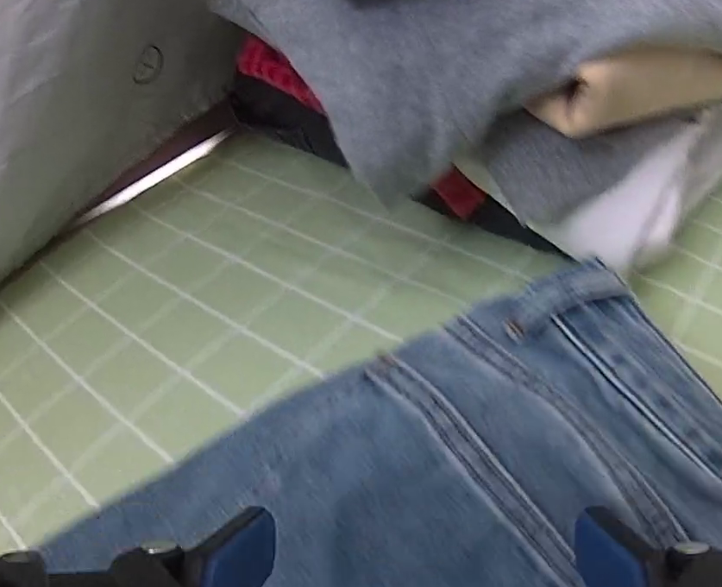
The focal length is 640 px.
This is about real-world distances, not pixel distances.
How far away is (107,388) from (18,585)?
233 mm

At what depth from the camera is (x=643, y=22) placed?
23.3 centimetres

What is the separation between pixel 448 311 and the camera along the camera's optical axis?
1.024ft

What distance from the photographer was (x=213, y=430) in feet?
0.88

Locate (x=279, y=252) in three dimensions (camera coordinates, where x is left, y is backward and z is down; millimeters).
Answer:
(46, -362, -23)

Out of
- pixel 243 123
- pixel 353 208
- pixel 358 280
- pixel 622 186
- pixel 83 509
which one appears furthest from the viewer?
pixel 243 123

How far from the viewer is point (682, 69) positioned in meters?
0.27

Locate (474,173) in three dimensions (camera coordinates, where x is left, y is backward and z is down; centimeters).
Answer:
(-5.6, -31.7, -6.0)

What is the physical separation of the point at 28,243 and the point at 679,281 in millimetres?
379

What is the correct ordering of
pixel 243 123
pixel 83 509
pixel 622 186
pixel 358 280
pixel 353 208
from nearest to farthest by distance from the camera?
pixel 83 509 → pixel 622 186 → pixel 358 280 → pixel 353 208 → pixel 243 123

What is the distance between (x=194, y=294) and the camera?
0.34 metres

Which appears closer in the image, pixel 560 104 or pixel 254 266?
pixel 560 104

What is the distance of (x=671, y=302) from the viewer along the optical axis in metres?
0.30

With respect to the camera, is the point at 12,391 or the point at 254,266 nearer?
the point at 12,391

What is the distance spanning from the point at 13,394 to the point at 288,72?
0.797 feet

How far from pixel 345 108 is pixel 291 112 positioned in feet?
0.49

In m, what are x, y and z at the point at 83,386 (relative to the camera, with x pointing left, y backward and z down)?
(0.139, -0.299, 0.043)

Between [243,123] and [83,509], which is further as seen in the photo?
[243,123]

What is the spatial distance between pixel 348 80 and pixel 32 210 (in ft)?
0.69

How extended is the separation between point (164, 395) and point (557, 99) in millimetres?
217

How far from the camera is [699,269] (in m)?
0.32

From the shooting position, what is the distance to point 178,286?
13.79 inches

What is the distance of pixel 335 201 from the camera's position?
0.40 meters
